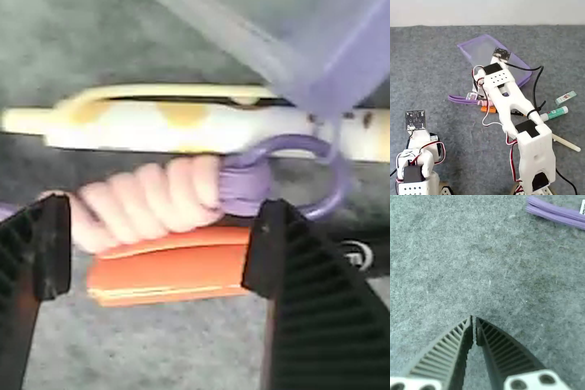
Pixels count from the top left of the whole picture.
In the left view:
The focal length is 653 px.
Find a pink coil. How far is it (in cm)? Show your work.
Location: (146, 198)
Edges: (137, 167), (156, 238)
Size in the image = √((156 - 137)² + (238 - 167)²) = 73 px
Actual size ≈ 1.7 cm
Distance = focal length · actual size / size in the image = 653 · 1.7 / 73 = 15.2 cm
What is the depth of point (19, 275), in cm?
10.8
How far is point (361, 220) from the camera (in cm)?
15.3
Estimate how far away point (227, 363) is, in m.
0.173
